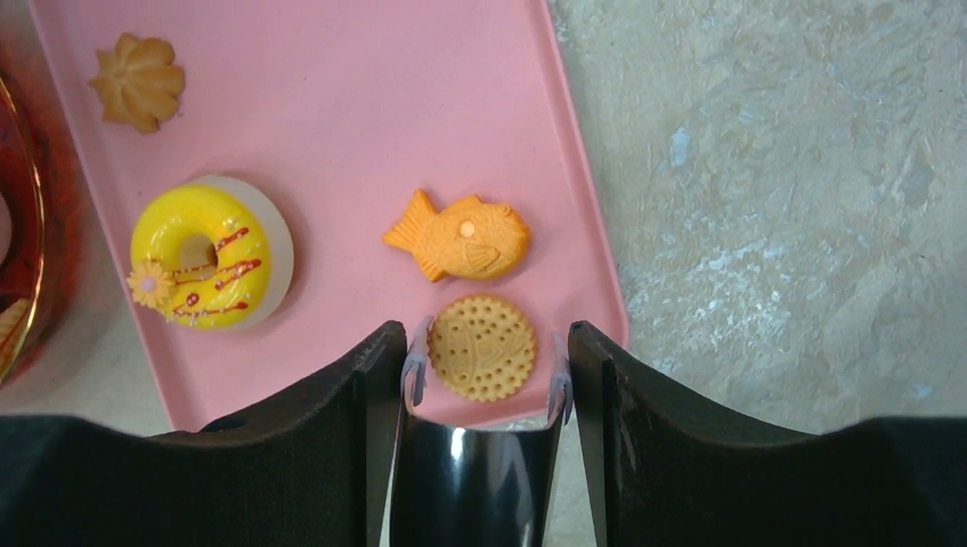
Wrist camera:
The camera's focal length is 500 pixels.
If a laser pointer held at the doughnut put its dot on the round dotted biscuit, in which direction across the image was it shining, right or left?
Right.
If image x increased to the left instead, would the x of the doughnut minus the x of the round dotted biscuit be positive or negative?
Positive.
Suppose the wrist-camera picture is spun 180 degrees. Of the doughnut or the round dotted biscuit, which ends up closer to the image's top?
The round dotted biscuit.
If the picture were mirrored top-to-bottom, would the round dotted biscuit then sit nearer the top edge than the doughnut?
Yes.
